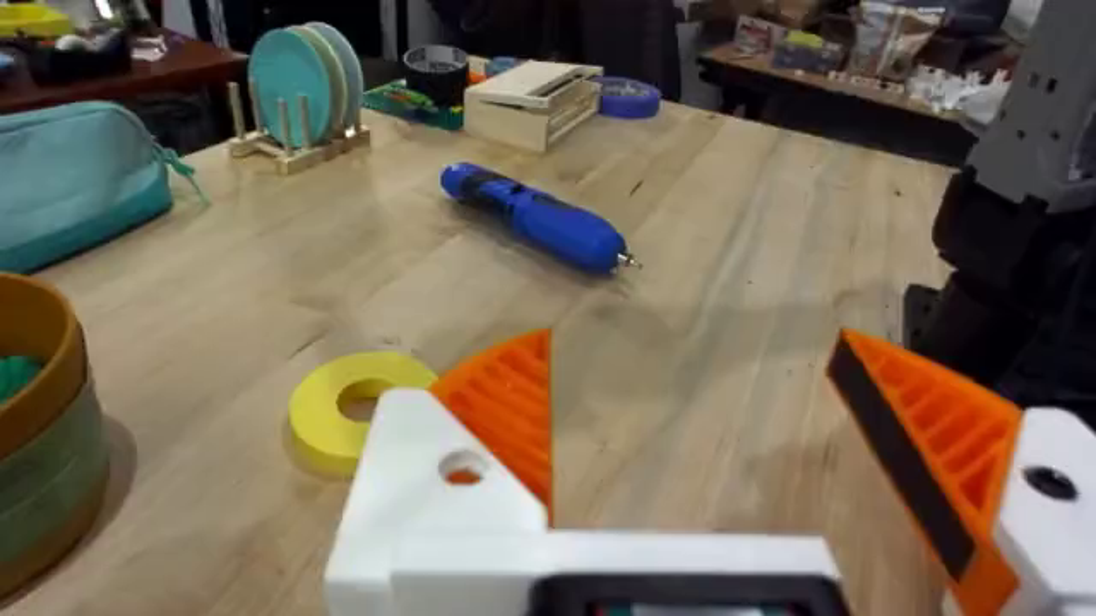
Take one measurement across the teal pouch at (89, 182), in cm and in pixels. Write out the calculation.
Physical span ≈ 11.2 cm
Endpoints: (75, 102), (100, 242)
Span in the image = √((100 − 75)² + (242 − 102)²) = 142 px
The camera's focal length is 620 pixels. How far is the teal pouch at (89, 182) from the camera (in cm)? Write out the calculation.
Depth = focal length × physical span / span in the image = 620 × 11.2 / 142 = 48.9 cm
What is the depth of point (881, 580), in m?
0.316
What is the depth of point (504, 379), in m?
0.167
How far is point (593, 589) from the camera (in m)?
0.105
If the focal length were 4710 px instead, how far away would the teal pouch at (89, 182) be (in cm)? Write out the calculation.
Depth = focal length × physical span / span in the image = 4710 × 11.2 / 142 = 371.5 cm
